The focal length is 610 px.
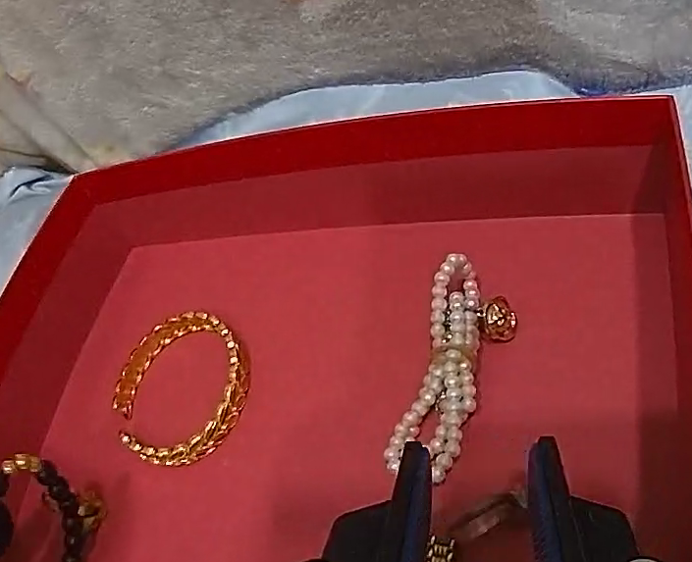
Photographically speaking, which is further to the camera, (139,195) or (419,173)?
(139,195)

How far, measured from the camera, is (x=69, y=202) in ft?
0.82

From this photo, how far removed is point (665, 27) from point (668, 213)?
91 millimetres

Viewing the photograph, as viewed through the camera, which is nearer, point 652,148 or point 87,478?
point 652,148

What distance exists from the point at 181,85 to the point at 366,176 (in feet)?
0.60

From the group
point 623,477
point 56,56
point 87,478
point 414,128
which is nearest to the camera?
point 623,477

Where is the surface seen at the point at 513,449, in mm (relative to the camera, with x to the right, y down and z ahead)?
(44, 46, 155)

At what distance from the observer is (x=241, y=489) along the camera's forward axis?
0.591 ft

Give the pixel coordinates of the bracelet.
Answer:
(66, 556)

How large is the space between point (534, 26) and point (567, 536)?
211 millimetres

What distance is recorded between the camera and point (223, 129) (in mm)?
351

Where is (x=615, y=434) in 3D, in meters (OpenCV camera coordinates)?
(0.070, 0.041, 0.146)

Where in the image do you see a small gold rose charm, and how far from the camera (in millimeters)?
[498, 321], 175 millimeters

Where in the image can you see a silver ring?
(486,512)

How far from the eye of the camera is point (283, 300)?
0.728ft

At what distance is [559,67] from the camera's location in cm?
24.0

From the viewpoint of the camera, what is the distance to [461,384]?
0.16 meters

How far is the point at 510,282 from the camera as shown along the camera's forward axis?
0.619 feet

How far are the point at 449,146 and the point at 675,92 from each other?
10.4 cm

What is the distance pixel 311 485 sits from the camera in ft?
0.56
